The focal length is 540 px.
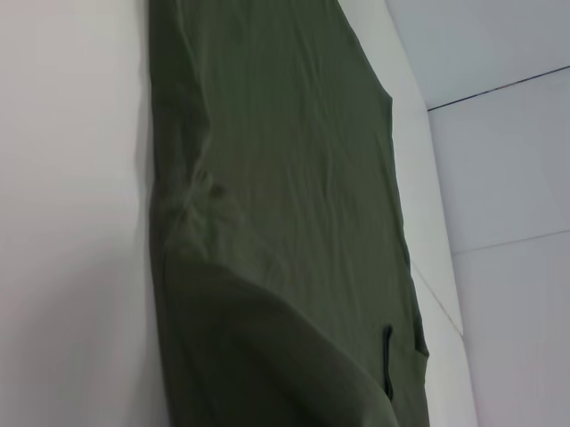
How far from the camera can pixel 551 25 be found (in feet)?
3.647

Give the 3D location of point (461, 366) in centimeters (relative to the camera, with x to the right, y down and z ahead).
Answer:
(30.8, 25.3, 92.3)

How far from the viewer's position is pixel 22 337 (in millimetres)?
173

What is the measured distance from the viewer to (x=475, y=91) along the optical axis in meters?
1.262

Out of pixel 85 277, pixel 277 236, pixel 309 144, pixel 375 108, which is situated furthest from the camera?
pixel 375 108

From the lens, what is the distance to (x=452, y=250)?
3.691 feet

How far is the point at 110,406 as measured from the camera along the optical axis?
0.653 ft

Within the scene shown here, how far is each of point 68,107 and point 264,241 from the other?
0.520 feet

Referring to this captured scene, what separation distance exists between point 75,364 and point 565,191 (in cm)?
109.9

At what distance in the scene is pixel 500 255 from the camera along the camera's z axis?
1078 mm

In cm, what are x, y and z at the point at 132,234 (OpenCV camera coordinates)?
(-6.3, 0.7, 23.2)

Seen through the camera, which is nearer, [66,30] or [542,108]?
[66,30]

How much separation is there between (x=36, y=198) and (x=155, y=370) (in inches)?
3.35

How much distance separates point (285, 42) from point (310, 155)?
10.1cm

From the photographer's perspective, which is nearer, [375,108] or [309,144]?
[309,144]

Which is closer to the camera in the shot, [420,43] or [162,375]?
[162,375]

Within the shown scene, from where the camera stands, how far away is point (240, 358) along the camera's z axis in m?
0.233

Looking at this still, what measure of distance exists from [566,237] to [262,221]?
2.910 feet

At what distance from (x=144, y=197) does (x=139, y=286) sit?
0.042 meters

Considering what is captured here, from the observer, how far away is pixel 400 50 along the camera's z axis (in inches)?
43.61

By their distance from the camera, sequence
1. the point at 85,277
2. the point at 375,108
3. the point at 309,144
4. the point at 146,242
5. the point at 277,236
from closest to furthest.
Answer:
the point at 85,277 < the point at 146,242 < the point at 277,236 < the point at 309,144 < the point at 375,108

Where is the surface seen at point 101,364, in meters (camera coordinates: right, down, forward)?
(-0.065, 0.054, 0.200)

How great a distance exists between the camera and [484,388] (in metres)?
0.965
